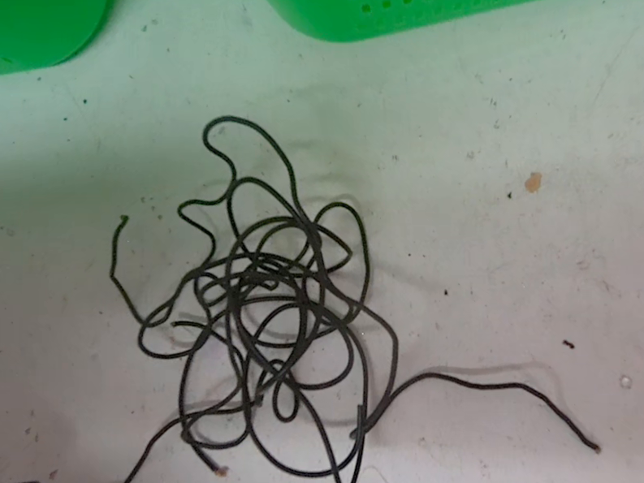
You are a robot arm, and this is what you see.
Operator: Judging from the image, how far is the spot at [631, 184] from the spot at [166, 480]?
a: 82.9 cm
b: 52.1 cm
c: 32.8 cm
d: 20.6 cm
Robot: d
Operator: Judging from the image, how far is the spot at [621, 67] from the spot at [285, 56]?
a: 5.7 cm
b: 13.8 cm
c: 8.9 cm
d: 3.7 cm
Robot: b
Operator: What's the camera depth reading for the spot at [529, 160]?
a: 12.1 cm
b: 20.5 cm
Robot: b
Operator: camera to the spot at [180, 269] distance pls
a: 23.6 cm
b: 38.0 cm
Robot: a
